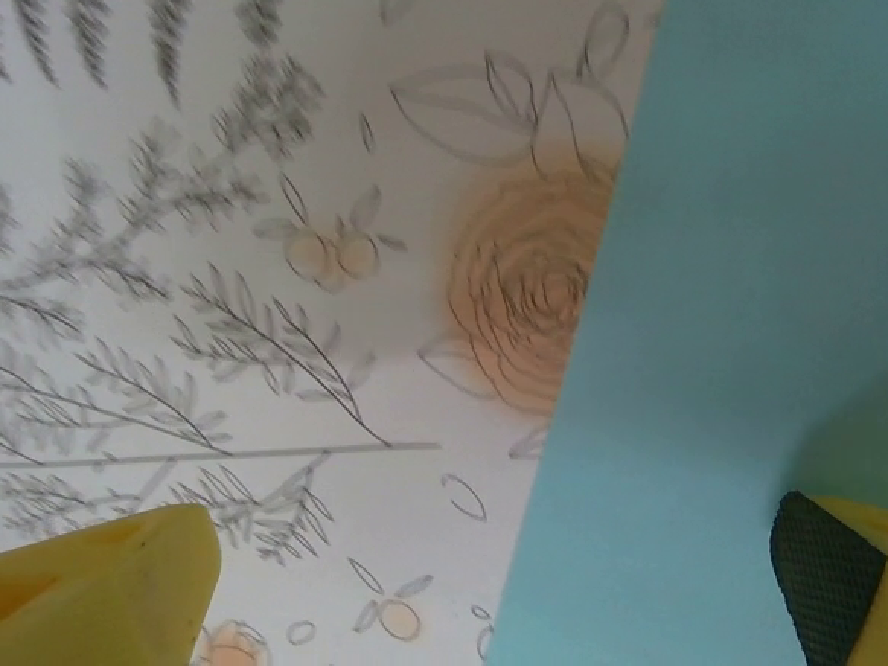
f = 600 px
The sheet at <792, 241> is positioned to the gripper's right.
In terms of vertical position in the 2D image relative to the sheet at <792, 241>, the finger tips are further down.
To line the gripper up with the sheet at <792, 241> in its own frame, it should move 4.4 cm right and 4.2 cm up.
